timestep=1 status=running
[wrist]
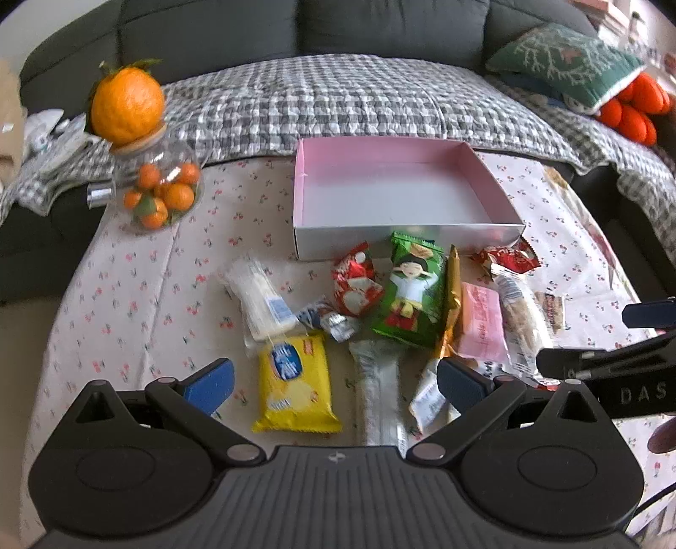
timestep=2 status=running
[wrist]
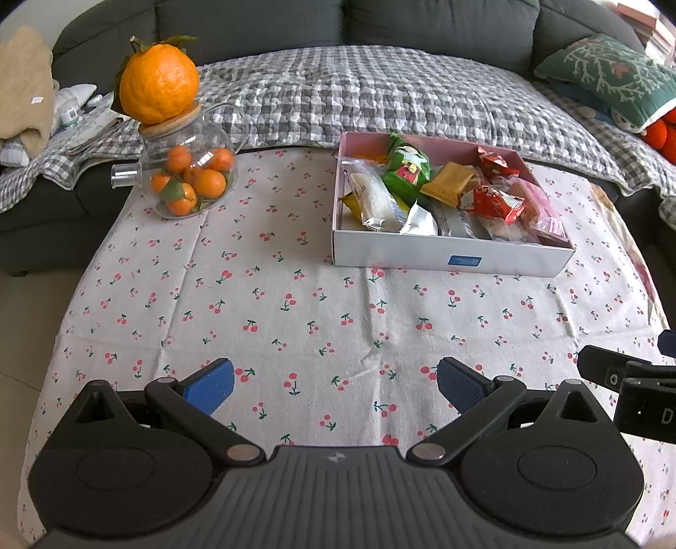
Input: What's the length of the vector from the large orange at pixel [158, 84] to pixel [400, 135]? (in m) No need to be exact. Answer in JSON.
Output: {"answer_m": 0.30}
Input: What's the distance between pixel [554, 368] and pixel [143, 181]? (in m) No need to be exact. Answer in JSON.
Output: {"answer_m": 0.49}
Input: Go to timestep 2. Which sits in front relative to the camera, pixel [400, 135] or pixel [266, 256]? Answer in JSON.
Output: {"answer": "pixel [266, 256]"}
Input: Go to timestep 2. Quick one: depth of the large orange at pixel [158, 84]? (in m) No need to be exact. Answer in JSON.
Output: {"answer_m": 0.24}
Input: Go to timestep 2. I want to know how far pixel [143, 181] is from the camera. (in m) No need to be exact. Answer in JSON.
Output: {"answer_m": 0.32}
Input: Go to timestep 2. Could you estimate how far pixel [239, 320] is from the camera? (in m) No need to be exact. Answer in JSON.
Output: {"answer_m": 0.27}
